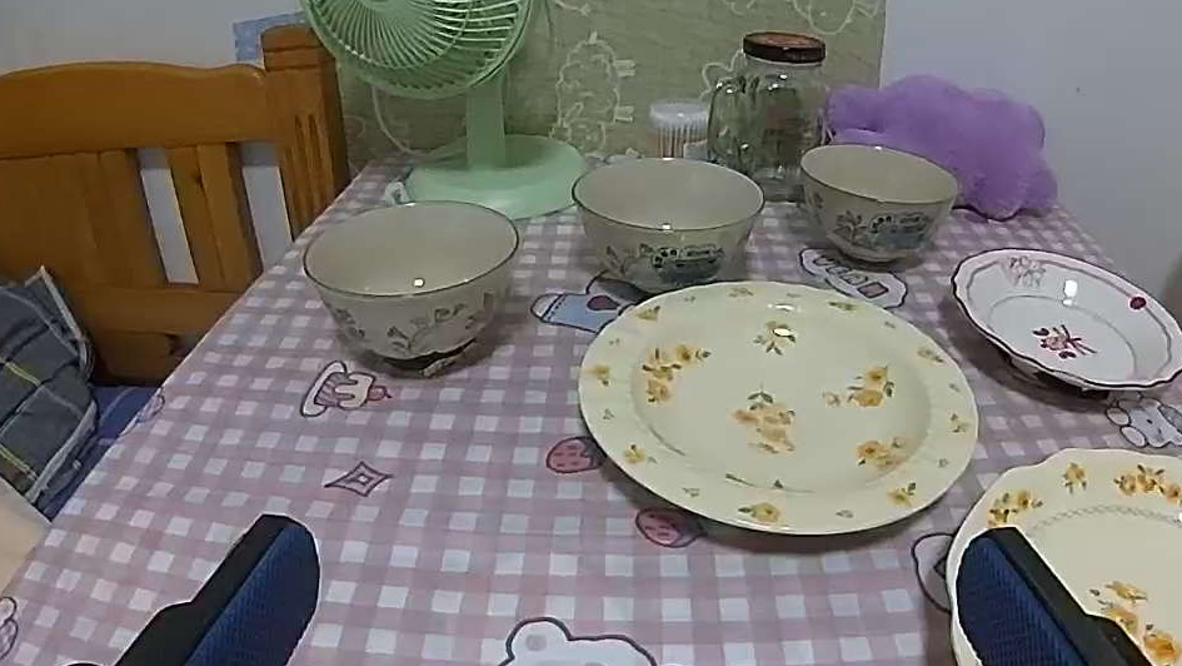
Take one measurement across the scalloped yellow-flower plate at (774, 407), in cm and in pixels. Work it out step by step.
True span ~ 20.2 cm
Edges: (579, 378), (975, 436)
Span in pixels = sqrt((975 - 579)**2 + (436 - 378)**2) = 400 px
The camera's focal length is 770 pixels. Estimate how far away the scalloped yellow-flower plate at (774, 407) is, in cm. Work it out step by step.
Distance = focal length * true span / span in pixels = 770 * 20.2 / 400 = 38.9 cm
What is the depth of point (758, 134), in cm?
64.7
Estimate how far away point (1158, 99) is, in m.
0.684
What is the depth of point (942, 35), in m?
0.686
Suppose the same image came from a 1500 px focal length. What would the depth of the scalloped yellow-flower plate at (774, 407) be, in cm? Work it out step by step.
Distance = focal length * true span / span in pixels = 1500 * 20.2 / 400 = 75.8 cm
